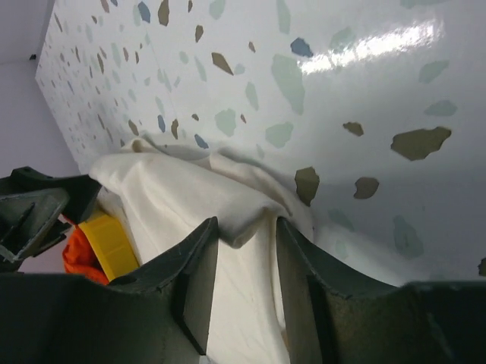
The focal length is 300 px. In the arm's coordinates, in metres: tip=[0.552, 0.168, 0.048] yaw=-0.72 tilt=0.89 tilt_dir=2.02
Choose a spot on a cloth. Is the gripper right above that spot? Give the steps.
Cloth: pixel (168, 192)
Going straight down, the gripper lands at: (246, 222)
Gap right in the image ≈ -0.076 m
Gap up in the image ≈ -0.018 m, ignoring height (the point only appears above the landing spot because of the viewpoint)
Image right, in the arm's axes = (cos(yaw), sin(yaw)) = (cos(-0.72), sin(-0.72)) = (0.752, -0.659)
Image up, in the arm's axes = (-sin(yaw), cos(yaw)) = (0.659, 0.752)
Move = gap right · image right + gap up · image up = -0.076 · (0.752, -0.659) + (-0.018) · (0.659, 0.752) = (-0.069, 0.037) m
Goal = tip + move = (0.552, 0.168) + (-0.069, 0.037) = (0.483, 0.205) m
Distance to move = √((-0.069)² + 0.037²) = 0.078 m
Lined up (within 0.02 m)? 0.078 ≥ 0.02, so no
